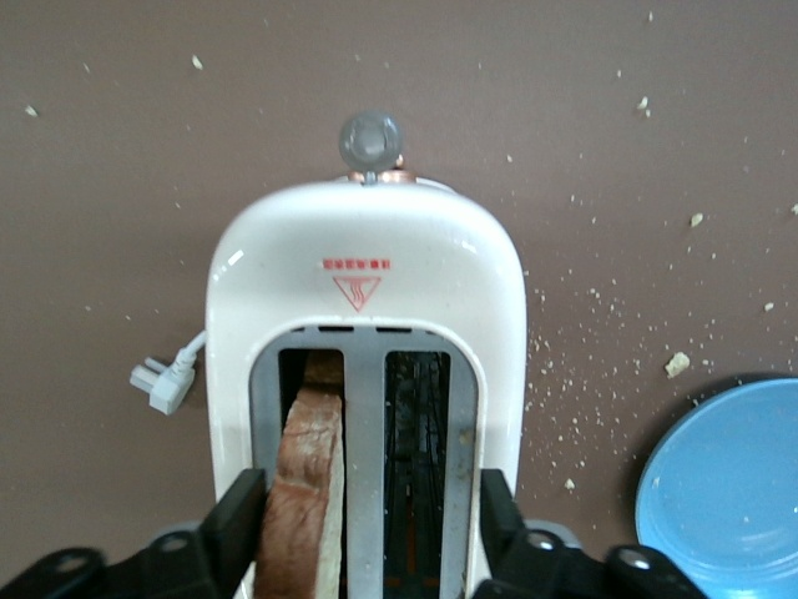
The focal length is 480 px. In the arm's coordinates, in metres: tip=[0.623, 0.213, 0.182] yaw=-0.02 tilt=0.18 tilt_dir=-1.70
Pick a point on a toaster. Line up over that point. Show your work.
Toaster: at (362, 276)
Spot straight below the gripper: (379, 440)
Error right in the picture: about -0.004 m
Error up in the picture: about 0.068 m
Picture right, in the arm's axes = (cos(yaw), sin(yaw)) = (cos(-0.02), sin(-0.02)) = (1.000, -0.020)
Picture up, in the arm's axes = (-sin(yaw), cos(yaw)) = (0.020, 1.000)
Move = error right * picture right + error up * picture up = -0.004 * (1.000, -0.020) + 0.068 * (0.020, 1.000) = (-0.003, 0.068) m
New position = tip + move = (0.623, 0.213) + (-0.003, 0.068) = (0.620, 0.281) m
Distance to move = sqrt((-0.003)^2 + 0.068^2) = 0.068 m
Lined up before the move (within 0.02 m)? 0.068 >= 0.02, so no
